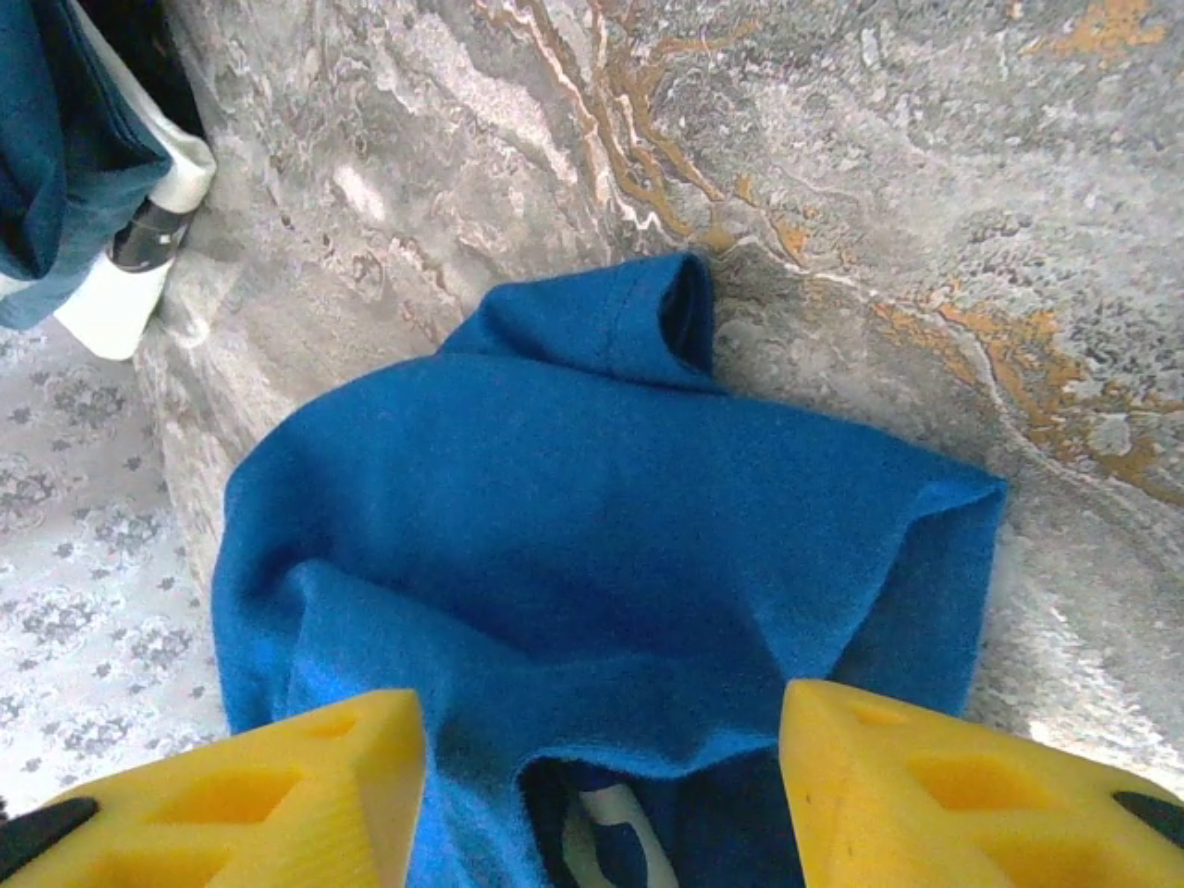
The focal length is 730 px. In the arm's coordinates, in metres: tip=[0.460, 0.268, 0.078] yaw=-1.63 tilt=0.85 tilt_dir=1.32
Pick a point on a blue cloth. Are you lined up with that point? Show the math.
Blue cloth: at (531, 526)
Going straight down, the gripper lands at: (751, 627)
Error right in the picture ≈ -0.045 m
Error up in the picture ≈ 0.005 m
Picture right, in the arm's axes = (cos(yaw), sin(yaw)) = (cos(-1.63), sin(-1.63)) = (-0.059, -0.998)
Picture up, in the arm's axes = (-sin(yaw), cos(yaw)) = (0.998, -0.059)
Move = error right × picture right + error up × picture up = -0.045 × (-0.059, -0.998) + 0.005 × (0.998, -0.059) = (0.008, 0.045) m
New position = tip + move = (0.460, 0.268) + (0.008, 0.045) = (0.468, 0.313) m
Distance to move = √(0.008² + 0.045²) = 0.046 m
Lined up (within 0.02 m)? 0.046 ≥ 0.02, so no
